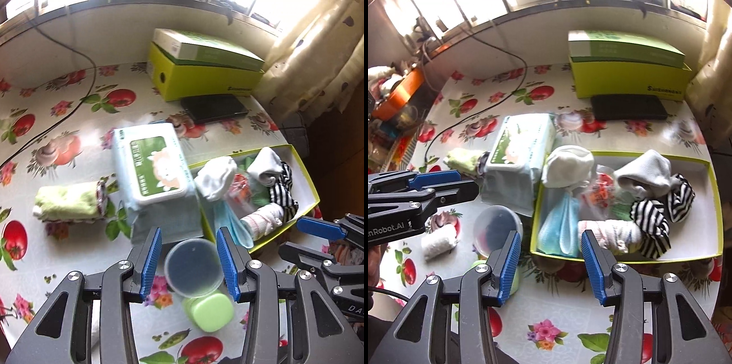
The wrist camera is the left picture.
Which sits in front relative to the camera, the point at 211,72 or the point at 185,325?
point at 185,325

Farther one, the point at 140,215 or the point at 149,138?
point at 149,138

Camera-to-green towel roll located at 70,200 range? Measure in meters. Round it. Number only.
0.19

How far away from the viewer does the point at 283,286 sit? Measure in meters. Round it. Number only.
0.06

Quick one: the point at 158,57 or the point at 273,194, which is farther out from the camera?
point at 158,57

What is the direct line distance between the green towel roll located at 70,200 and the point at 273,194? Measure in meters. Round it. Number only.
0.31

